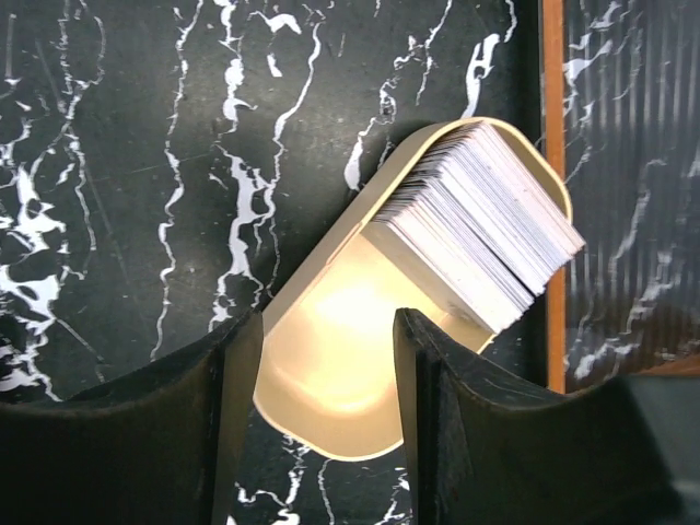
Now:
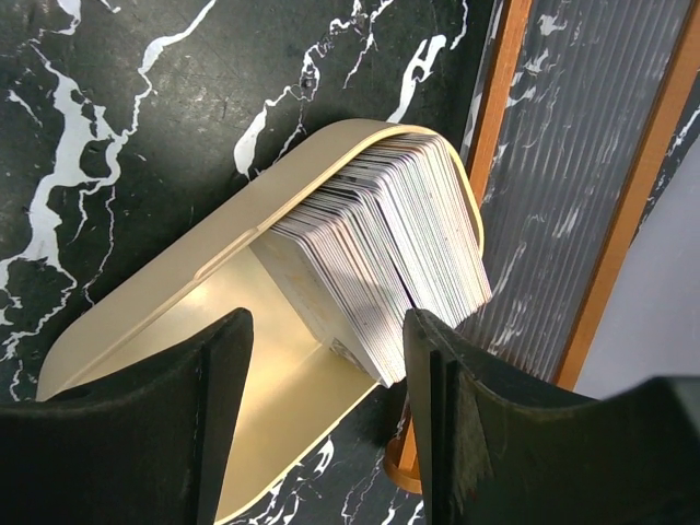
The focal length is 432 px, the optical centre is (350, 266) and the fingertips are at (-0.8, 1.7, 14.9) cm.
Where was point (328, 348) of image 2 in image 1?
[447, 311]
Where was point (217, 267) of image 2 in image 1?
[339, 252]
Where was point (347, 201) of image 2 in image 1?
[419, 188]
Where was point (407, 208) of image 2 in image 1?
[469, 182]
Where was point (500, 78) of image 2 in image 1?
[550, 51]
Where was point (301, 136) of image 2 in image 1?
[391, 150]
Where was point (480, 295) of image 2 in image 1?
[570, 243]
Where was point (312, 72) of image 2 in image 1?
[388, 102]
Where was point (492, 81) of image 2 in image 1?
[545, 56]
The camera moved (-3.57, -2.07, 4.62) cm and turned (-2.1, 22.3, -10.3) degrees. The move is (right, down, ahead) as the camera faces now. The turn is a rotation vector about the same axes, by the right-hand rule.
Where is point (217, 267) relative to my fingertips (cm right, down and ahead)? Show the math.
Same point in image 1: (339, 252)
Lens distortion: small
Without the rotation = (339, 252) rotated by (2.1, -22.3, 10.3) degrees = (165, 216)
Shift in x = 165 - 217 = -52 px
Pixels from centre = 165 - 350 = -185 px
Depth = (focal length × move right - pixels from centre × move ahead) / shift = (432 × (-3.57) - (-185) × 4.62) / (-52) = (-1542.24 - (-854.7)) / (-52) = -687.54 / (-52) = 13.2 cm
Right of the camera = (x - centre x) × depth / focal length = (217 - 350) × 13.2 / 432 = -4.1 cm
Down from the camera = (y - centre y) × depth / focal length = (267 - 266) × 13.2 / 432 = 0.0 cm
Offset = (right, down, depth) - fingertips = (-4.1, 0.0, 13.2) - (-0.8, 1.7, 14.9) = (-3.3, -1.7, -1.7) cm
Between the fingers? no
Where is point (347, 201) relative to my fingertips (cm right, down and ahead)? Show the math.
Same point in image 1: (419, 188)
Lens distortion: small
Without the rotation = (419, 188) rotated by (2.1, -22.3, 10.3) degrees = (264, 169)
Shift in x = 264 - 347 = -83 px
Pixels from centre = 264 - 350 = -86 px
Depth = (focal length × move right - pixels from centre × move ahead) / shift = (432 × (-3.57) - (-86) × 4.62) / (-83) = (-1542.24 - (-397.32)) / (-83) = -1144.92 / (-83) = 13.8 cm
Right of the camera = (x - centre x) × depth / focal length = (347 - 350) × 13.8 / 432 = -0.1 cm
Down from the camera = (y - centre y) × depth / focal length = (201 - 266) × 13.8 / 432 = -2.1 cm
Offset = (right, down, depth) - fingertips = (-0.1, -2.1, 13.8) - (-0.8, 1.7, 14.9) = (0.7, -3.8, -1.1) cm
Between the fingers? no
